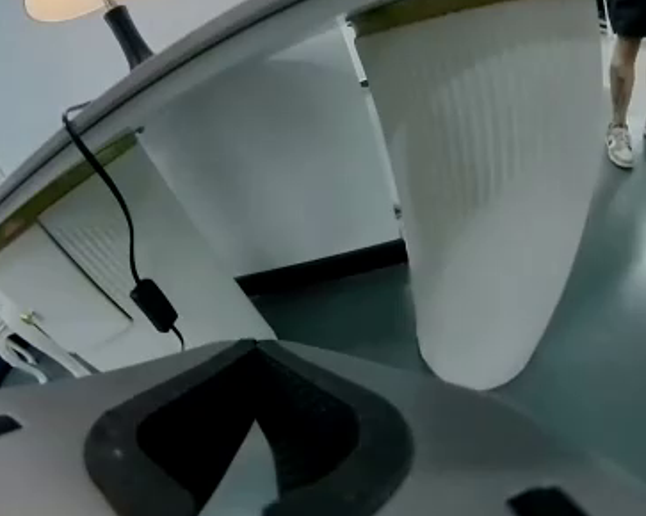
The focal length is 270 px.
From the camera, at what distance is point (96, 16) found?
351mm

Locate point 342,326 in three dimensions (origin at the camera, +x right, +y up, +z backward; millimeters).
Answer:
(62, -207, -837)

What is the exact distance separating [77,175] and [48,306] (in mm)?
219

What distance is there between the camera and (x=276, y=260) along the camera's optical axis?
92.1 cm

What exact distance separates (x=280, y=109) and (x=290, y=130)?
0.062m

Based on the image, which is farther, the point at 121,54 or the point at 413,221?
the point at 121,54

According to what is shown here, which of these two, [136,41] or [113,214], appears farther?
[113,214]

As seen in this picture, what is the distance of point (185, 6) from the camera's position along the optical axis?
0.394 m

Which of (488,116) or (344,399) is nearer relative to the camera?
(344,399)

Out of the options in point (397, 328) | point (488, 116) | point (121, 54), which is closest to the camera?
point (488, 116)

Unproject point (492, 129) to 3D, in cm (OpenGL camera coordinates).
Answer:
(15.6, 10.7, -21.6)

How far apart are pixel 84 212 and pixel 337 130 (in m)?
0.587

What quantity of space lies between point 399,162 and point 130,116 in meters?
0.298

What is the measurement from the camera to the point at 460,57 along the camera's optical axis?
0.179 m

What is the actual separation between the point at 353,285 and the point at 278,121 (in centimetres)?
57.6

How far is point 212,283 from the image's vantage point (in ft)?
1.810

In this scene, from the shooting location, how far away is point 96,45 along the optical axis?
1.310ft

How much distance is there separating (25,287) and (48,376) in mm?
1383

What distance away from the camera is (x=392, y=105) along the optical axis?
0.265m

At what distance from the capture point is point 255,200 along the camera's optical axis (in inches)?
29.95

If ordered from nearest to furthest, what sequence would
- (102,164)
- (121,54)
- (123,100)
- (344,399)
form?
(344,399) → (123,100) → (102,164) → (121,54)

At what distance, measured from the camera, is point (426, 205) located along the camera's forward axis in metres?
0.332

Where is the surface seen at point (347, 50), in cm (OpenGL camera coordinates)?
(8.0, 46.4, -51.8)
